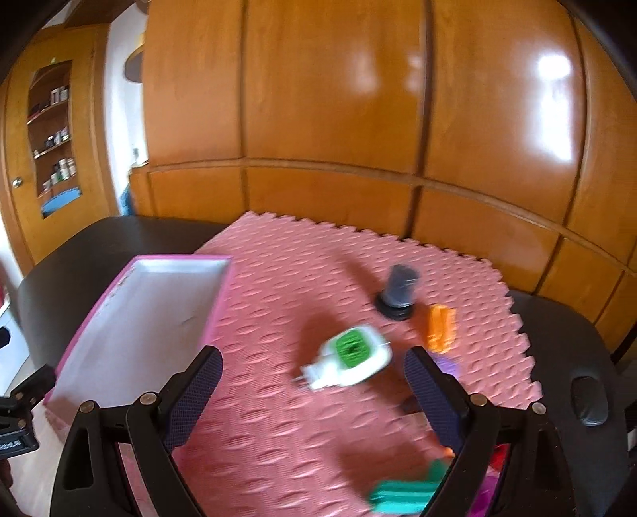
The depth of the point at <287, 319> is 30 cm.
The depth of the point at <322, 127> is 41 cm.
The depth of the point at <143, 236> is 55 cm.
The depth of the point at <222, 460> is 16 cm.
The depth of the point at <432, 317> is 28 cm.
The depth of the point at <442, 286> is 37 cm.
